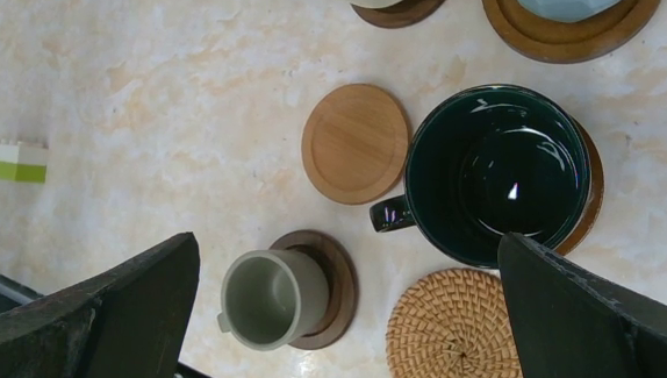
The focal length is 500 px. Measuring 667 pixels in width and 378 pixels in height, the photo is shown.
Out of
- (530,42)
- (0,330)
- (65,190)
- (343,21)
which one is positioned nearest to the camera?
(0,330)

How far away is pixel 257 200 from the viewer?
1.387ft

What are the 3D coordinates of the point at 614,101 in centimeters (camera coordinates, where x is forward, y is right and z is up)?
(29.2, 17.0, 5.3)

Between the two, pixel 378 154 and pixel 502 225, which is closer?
pixel 502 225

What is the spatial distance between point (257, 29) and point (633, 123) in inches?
11.81

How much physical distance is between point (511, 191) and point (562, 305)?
0.22 meters

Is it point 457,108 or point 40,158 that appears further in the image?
point 40,158

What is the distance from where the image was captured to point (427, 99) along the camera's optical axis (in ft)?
1.16

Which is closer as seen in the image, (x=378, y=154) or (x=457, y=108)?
(x=457, y=108)

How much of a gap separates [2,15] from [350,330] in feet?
1.92

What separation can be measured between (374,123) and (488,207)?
102mm

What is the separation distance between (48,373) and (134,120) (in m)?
0.46

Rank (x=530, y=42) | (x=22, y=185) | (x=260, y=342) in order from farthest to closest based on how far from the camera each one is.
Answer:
(x=22, y=185) → (x=260, y=342) → (x=530, y=42)

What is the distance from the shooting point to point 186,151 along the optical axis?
465mm

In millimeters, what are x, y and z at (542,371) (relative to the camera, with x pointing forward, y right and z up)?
(114, 48, -42)

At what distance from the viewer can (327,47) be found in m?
0.40

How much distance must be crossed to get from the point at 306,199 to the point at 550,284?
0.30m

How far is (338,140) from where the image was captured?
380mm

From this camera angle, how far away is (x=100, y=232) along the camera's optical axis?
51.9 cm

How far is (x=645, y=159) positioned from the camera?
28.3cm

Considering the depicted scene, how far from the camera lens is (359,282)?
0.37 metres

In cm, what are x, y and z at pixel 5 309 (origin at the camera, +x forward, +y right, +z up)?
(57.9, -36.4, -13.4)

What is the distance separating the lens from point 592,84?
0.981 ft
